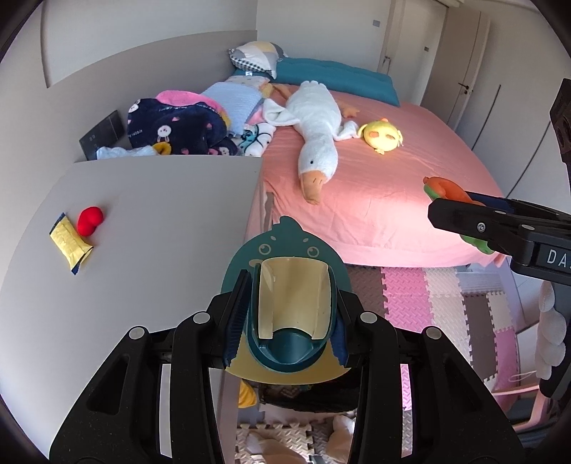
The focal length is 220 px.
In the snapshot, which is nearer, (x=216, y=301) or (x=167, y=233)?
(x=216, y=301)

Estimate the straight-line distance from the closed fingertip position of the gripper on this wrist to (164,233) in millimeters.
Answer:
182

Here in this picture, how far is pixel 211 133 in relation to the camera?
496 mm

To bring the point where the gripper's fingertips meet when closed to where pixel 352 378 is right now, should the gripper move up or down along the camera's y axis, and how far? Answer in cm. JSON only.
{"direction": "down", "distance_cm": 48.7}

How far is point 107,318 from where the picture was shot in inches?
6.32

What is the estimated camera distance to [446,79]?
68.99 inches

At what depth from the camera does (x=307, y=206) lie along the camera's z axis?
0.776m

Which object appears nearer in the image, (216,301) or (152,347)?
(152,347)

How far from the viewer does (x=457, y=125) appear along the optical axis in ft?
5.726

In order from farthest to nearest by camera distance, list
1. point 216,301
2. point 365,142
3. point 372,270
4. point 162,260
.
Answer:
1. point 372,270
2. point 365,142
3. point 162,260
4. point 216,301

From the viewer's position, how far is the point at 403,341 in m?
0.067

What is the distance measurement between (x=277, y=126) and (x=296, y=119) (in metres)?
0.119

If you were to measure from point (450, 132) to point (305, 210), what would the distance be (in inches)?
62.97

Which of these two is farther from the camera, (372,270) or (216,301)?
(372,270)

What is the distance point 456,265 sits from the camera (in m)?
1.031

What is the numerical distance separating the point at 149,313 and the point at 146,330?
145 millimetres

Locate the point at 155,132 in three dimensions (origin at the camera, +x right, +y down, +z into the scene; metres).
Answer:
(-0.344, -0.248, 0.464)

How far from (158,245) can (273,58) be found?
1.789 meters

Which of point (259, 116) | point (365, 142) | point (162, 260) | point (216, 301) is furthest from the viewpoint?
point (365, 142)

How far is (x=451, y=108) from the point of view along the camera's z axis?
1.780 metres

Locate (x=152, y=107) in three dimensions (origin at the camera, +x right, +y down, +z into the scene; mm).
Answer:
(-375, -335, 464)

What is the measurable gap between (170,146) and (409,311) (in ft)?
3.869

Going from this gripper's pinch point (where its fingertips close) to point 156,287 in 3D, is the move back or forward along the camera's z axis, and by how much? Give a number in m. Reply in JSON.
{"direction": "forward", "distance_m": 0.063}

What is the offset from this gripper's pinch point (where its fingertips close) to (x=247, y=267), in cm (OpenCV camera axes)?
(-2.3, -1.1, 0.0)

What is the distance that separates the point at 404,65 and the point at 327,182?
12.737 feet

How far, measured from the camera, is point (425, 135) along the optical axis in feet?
3.865

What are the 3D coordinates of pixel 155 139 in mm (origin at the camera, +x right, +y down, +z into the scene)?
(-341, -230, 468)
